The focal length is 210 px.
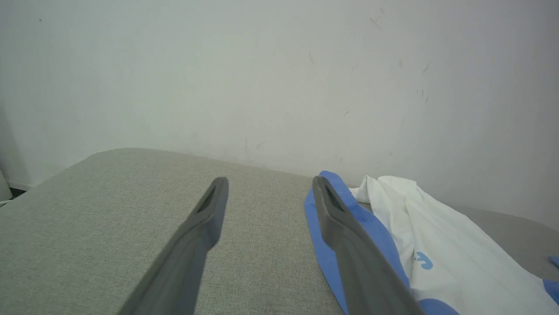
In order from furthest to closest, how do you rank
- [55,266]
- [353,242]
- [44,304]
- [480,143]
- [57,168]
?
[57,168]
[480,143]
[55,266]
[44,304]
[353,242]

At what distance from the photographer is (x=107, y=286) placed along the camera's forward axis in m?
0.187

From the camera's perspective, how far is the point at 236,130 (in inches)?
22.82

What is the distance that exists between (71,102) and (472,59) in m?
1.021

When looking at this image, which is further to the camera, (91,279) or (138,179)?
(138,179)

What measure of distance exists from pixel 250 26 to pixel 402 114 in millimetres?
422

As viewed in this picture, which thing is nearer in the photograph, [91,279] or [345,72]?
[91,279]

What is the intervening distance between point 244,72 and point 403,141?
44.7cm

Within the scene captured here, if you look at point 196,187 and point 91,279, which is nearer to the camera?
point 91,279

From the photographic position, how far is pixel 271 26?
46.8 cm

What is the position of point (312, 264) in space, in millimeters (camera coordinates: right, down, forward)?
(39, 125, 240)

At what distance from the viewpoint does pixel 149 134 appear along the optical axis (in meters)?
0.598

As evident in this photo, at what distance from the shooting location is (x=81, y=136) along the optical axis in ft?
2.006

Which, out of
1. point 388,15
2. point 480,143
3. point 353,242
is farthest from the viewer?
point 480,143

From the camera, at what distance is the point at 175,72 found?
20.56 inches

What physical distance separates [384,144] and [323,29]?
0.327m

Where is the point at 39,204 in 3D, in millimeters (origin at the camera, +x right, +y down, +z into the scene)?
(-316, 67, 269)

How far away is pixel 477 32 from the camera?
44.6cm

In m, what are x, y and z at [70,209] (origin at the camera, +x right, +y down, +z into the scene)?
(-0.264, 0.072, 0.264)

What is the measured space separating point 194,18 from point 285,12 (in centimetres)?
20.3

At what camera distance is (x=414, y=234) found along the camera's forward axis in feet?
0.951

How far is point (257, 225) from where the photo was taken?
0.924 ft

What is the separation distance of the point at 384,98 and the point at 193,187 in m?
0.471
